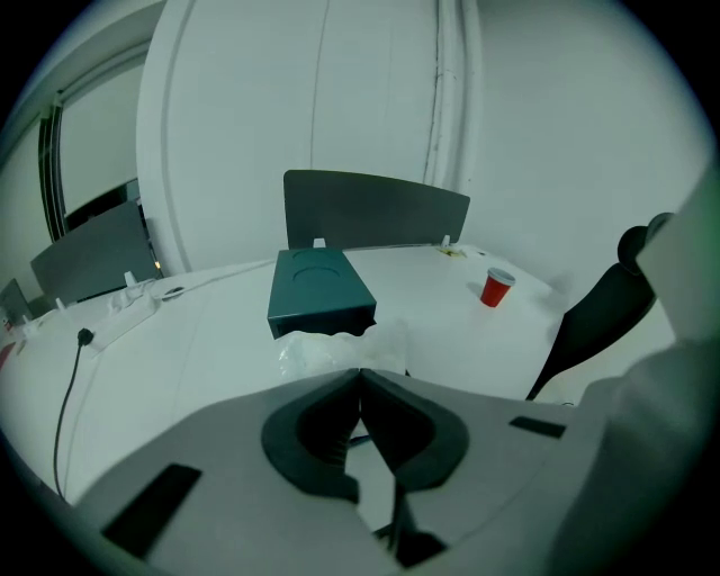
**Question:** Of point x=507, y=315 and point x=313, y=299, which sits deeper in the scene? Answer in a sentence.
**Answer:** It's point x=507, y=315.

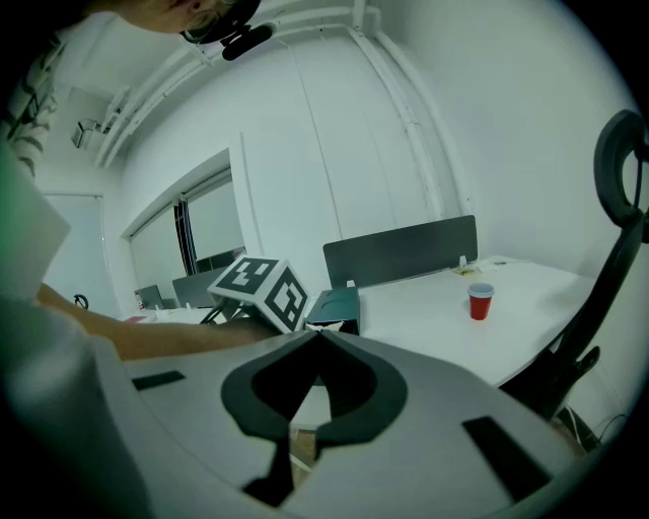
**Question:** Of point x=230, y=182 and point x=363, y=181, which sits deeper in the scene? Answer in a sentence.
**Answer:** It's point x=230, y=182.

